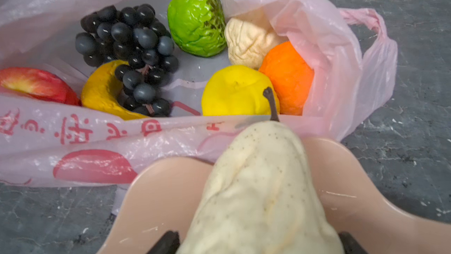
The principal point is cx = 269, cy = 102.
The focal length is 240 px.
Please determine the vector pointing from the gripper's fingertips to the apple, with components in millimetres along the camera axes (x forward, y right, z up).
[93, -179, 69]
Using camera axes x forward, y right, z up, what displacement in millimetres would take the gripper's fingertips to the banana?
[127, -147, 63]
